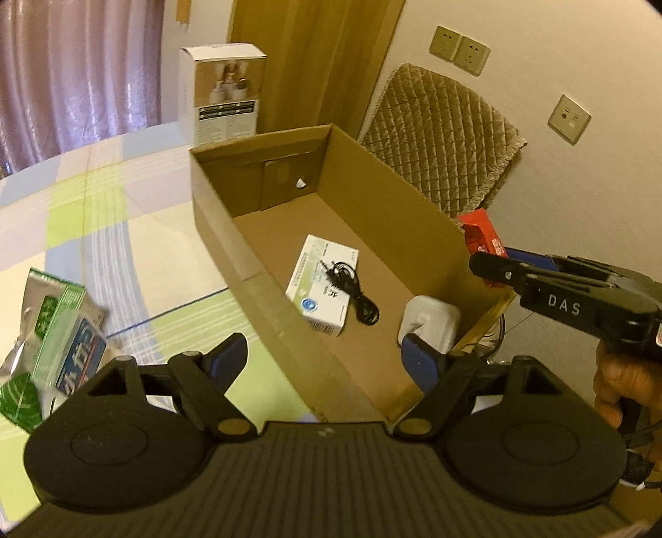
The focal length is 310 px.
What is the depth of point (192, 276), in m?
0.350
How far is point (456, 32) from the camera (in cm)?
57.0
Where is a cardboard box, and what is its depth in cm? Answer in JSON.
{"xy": [253, 219], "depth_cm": 42.9}
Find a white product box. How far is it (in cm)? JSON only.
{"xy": [320, 303], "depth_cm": 33.6}
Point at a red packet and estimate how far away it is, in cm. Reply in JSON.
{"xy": [481, 236], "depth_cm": 20.6}
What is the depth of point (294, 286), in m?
0.342
